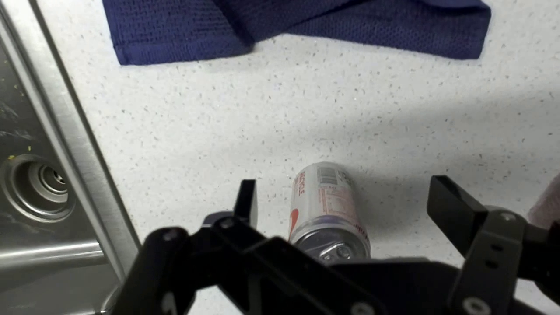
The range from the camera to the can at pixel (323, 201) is 23.2 cm.
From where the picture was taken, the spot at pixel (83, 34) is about 27.0 cm away.
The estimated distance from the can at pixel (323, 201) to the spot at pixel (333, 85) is 10.3 cm.
